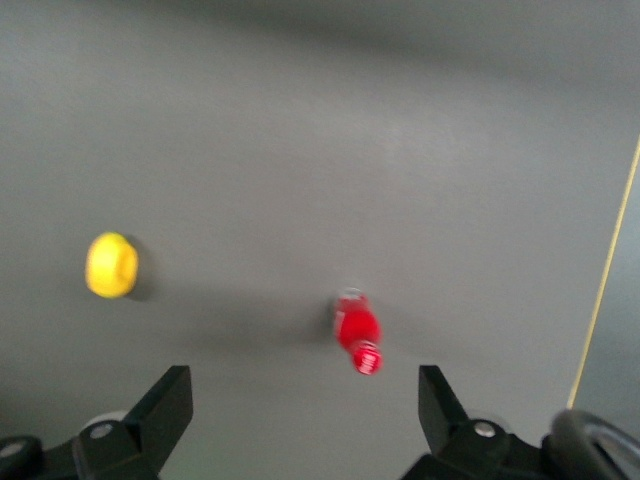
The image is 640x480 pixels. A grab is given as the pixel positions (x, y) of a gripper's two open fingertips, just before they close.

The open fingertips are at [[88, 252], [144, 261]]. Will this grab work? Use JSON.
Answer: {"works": true}

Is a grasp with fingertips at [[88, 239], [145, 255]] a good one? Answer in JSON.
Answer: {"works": true}

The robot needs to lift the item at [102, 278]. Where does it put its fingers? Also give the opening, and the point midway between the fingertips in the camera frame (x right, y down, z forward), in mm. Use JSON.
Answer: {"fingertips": [[86, 258], [145, 264]], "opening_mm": 78, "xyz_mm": [-277, 28, 510]}

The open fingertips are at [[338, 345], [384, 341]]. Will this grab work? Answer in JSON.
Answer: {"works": true}

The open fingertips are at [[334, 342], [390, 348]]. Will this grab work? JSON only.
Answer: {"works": true}

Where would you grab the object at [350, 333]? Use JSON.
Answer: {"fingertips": [[338, 353], [382, 336]]}

